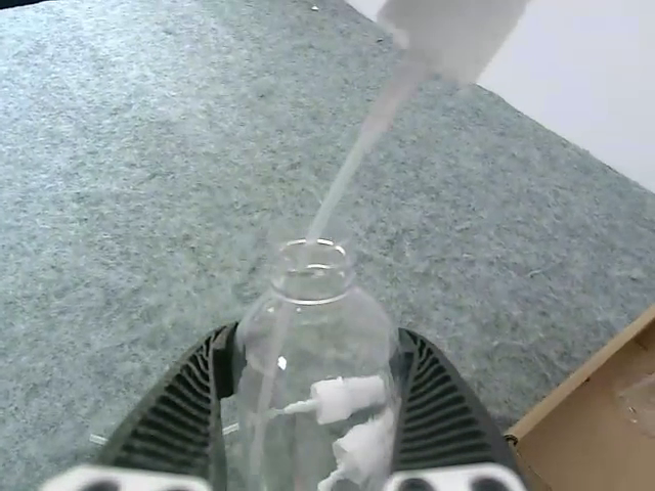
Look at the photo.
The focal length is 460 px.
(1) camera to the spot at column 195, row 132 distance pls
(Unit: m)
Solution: 0.347
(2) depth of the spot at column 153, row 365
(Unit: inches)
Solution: 9.4
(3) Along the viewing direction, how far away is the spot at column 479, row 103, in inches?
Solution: 16.2
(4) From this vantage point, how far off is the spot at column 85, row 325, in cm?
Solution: 24.8
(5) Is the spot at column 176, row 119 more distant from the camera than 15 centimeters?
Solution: Yes.
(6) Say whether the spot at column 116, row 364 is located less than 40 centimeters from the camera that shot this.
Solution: Yes.
